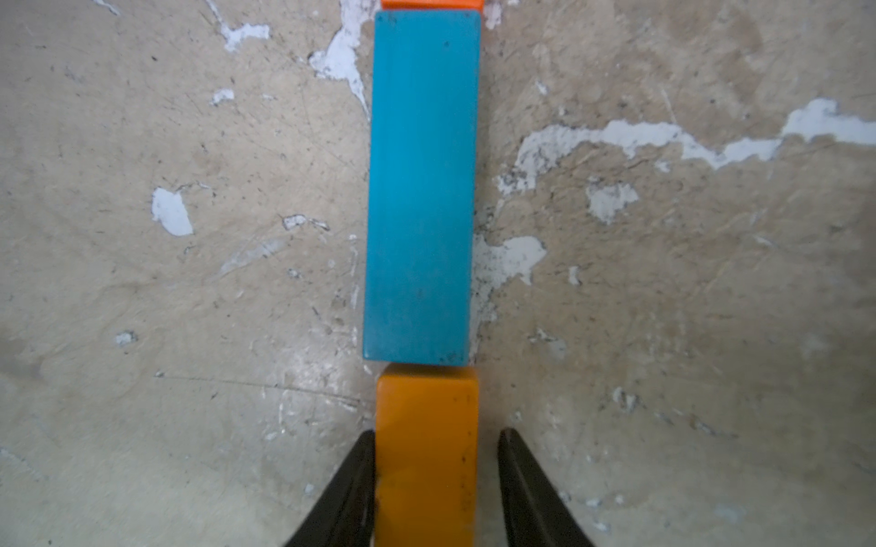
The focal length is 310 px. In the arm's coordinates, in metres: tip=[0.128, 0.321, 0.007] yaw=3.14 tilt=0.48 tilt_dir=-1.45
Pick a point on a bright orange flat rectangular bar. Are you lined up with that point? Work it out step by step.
Bright orange flat rectangular bar: pixel (427, 451)
Going straight down, the gripper lands at: (437, 448)
Gap right in the picture ≈ -0.002 m
Gap up in the picture ≈ 0.005 m
Picture right, in the arm's axes = (cos(yaw), sin(yaw)) = (cos(3.14), sin(3.14)) = (-1.000, 0.002)
Picture up, in the arm's axes = (-sin(yaw), cos(yaw)) = (-0.002, -1.000)
Move = gap right × picture right + gap up × picture up = -0.002 × (-1.000, 0.002) + 0.005 × (-0.002, -1.000) = (0.002, -0.005) m
New position = tip + move = (0.128, 0.321) + (0.002, -0.005) = (0.130, 0.316) m
Distance to move = √(0.002² + (-0.005)²) = 0.005 m
Lined up (within 0.02 m)? 0.005 < 0.02, so yes
